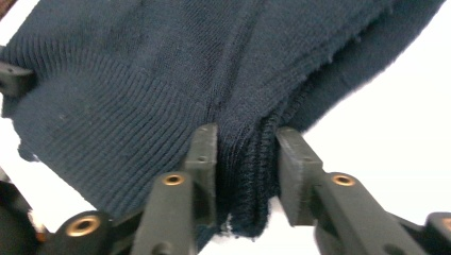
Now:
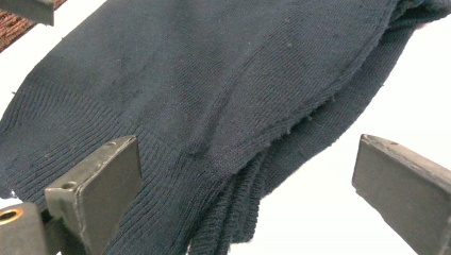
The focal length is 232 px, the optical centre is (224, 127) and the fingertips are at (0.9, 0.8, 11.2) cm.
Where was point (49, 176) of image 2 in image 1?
[67, 138]
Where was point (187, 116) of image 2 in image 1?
[207, 61]
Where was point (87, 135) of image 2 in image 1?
[100, 94]
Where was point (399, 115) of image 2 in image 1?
out of view
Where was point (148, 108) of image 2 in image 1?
[161, 57]
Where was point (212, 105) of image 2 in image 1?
[232, 43]
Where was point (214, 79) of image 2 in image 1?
[232, 13]
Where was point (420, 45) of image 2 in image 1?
out of view
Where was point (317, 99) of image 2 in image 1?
[368, 12]
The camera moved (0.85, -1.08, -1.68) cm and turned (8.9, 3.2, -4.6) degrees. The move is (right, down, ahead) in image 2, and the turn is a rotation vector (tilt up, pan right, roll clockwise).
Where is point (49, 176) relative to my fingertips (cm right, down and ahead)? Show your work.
Match in image 1: (67, 138)
Lens distortion: small, but the parallax is too slight for a reliable depth
Depth ≈ 13.0 cm
Right of the camera = (x - centre x) * depth / focal length = (49 - 224) * 13.0 / 232 = -9.8 cm
Down from the camera = (y - centre y) * depth / focal length = (176 - 127) * 13.0 / 232 = 2.7 cm
Offset = (right, down, depth) - fingertips = (-9.8, 2.7, 13.0) - (0.9, 0.8, 11.2) = (-10.7, 1.9, 1.8) cm
Between the fingers? no
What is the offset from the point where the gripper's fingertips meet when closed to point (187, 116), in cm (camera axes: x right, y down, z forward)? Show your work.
Match in image 1: (207, 61)
Lens distortion: small
Corrected for the turn = (207, 61) rotated by (-8.9, -3.2, 4.6) degrees = (198, 97)
Disparity in y = 97 - 116 = -19 px
Pixels from centre = 97 - 127 = -30 px
Depth = (focal length * move down - pixels from centre * move ahead) / disparity = (232 * (-1.08) - (-30) * (-1.68)) / (-19) = (-250.56 - 50.4) / (-19) = -300.96 / (-19) = 15.8 cm
Right of the camera = (x - centre x) * depth / focal length = (187 - 224) * 15.8 / 232 = -2.5 cm
Down from the camera = (y - centre y) * depth / focal length = (116 - 127) * 15.8 / 232 = -0.7 cm
Offset = (right, down, depth) - fingertips = (-2.5, -0.7, 15.8) - (0.9, 0.8, 11.2) = (-3.4, -1.5, 4.6) cm
Between the fingers? no
